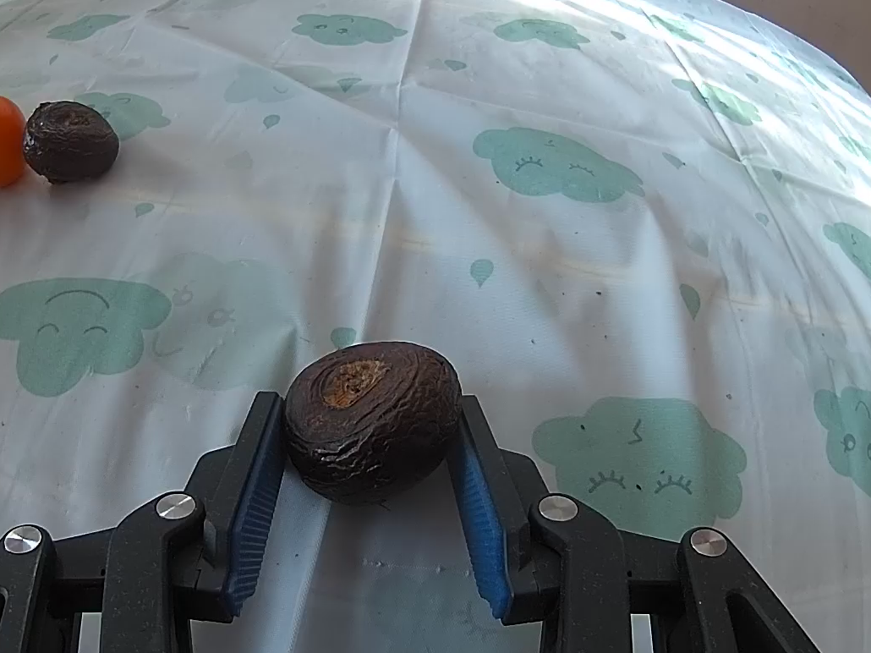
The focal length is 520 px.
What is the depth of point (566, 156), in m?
0.199
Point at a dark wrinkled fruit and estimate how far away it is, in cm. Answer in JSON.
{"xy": [372, 416], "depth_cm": 10.0}
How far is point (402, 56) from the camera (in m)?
0.251
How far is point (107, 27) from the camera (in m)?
0.289
